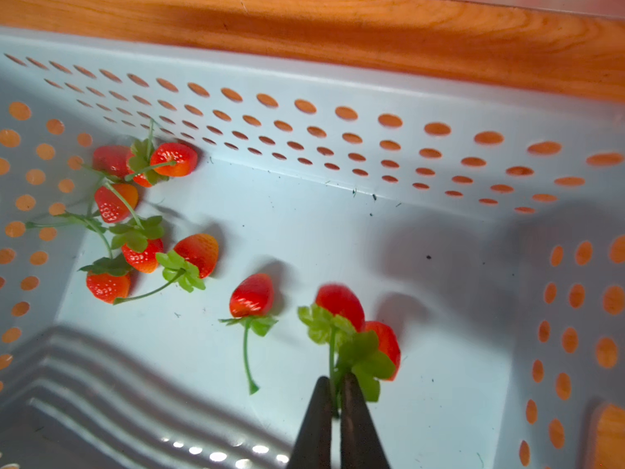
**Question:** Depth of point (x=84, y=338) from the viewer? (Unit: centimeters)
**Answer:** 20.2 cm

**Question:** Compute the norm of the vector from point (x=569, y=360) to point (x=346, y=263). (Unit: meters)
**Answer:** 0.101 m

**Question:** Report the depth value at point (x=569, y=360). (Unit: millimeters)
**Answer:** 93 mm

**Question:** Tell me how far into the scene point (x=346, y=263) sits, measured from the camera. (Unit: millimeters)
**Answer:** 156 mm

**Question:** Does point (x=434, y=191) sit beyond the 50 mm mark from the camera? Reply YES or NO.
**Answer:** YES

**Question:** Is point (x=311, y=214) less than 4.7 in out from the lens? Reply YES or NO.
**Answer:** NO

